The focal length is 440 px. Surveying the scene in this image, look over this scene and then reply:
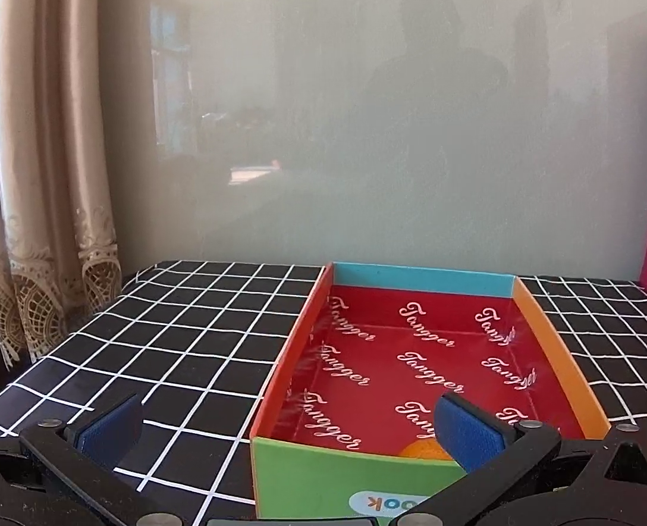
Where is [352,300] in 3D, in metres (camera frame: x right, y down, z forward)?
(0.025, 0.033, 0.390)

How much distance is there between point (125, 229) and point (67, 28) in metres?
0.322

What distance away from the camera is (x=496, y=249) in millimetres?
566

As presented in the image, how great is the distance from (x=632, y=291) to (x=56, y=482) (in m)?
0.607

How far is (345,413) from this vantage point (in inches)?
10.72

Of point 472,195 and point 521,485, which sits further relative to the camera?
point 472,195

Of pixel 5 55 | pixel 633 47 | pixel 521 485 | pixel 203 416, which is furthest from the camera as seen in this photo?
pixel 633 47

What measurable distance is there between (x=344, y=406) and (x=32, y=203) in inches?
18.89

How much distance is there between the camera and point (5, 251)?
1.619 feet

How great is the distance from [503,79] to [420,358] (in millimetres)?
385

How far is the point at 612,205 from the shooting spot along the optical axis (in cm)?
52.0

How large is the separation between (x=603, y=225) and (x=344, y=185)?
1.209 ft

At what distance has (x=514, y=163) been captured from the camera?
53.1cm

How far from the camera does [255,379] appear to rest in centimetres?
31.2

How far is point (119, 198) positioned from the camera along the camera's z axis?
0.627m

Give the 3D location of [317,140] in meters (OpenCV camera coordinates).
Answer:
(-0.007, -0.159, 0.564)

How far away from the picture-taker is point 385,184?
0.566m

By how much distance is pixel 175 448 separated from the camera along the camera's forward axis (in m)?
0.235

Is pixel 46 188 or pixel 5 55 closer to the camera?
pixel 5 55

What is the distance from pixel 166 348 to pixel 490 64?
1.636 feet

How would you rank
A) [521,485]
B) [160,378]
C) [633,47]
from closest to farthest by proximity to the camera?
[521,485] → [160,378] → [633,47]

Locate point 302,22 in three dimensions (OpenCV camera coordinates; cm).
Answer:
(-2.2, -31.4, 52.0)
